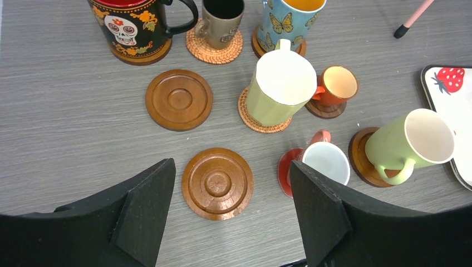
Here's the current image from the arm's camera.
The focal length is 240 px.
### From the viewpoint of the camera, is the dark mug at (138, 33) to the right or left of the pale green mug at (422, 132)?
Left

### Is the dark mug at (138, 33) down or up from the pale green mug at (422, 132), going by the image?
Up

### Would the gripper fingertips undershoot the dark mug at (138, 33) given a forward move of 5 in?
Yes

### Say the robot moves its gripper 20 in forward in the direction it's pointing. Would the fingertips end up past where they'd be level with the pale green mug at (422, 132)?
Yes

